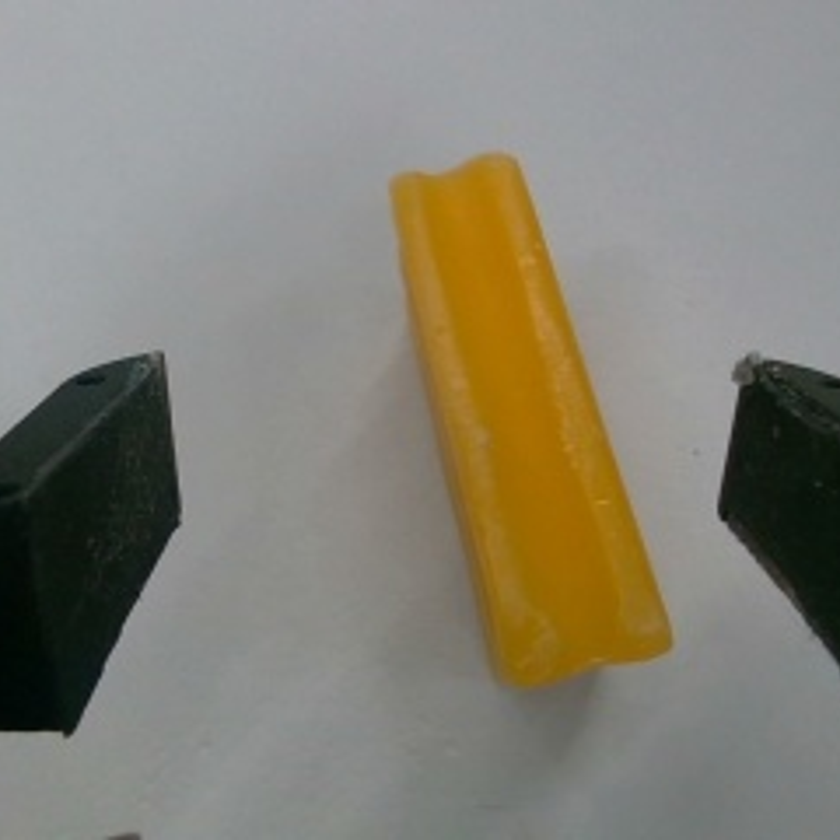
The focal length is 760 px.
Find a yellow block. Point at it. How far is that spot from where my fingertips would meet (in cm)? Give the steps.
Where the fingertips would meet: at (436, 387), depth: about 10.8 cm
Yellow block: at (565, 582), depth: about 13.4 cm
Ahead = object depth - fingertip depth = 13.4 - 10.8 = 2.6 cm
Right of the fingertips: about 2.4 cm
Down from the fingertips: about 3.3 cm
Total distance = sqrt(ahead^2 + right^2 + down^2) = sqrt(2.6^2 + 2.4^2 + 3.3^2) = 4.8 cm
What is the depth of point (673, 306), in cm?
22.3
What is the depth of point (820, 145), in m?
0.237
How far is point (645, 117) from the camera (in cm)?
24.5
